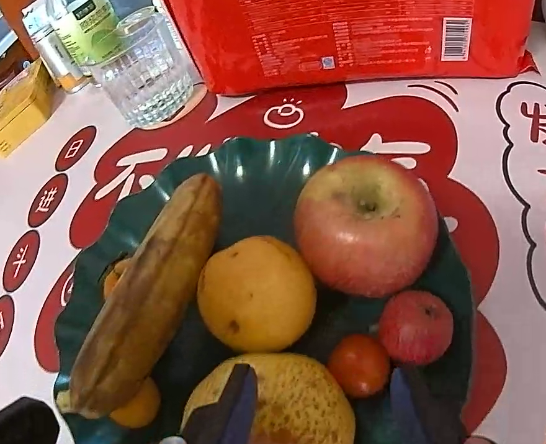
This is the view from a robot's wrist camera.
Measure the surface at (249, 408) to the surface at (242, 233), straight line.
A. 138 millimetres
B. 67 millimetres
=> A
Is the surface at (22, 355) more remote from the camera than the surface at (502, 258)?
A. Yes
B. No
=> A
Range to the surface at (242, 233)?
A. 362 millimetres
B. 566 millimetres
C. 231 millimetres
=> C
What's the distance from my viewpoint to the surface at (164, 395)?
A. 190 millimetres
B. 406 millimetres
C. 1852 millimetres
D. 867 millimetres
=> A
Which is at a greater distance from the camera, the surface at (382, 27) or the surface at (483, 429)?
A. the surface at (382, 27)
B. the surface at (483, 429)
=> A
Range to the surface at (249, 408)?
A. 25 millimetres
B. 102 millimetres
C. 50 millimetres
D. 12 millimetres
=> B
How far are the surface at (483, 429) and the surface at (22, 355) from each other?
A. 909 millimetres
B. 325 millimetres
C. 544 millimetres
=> B
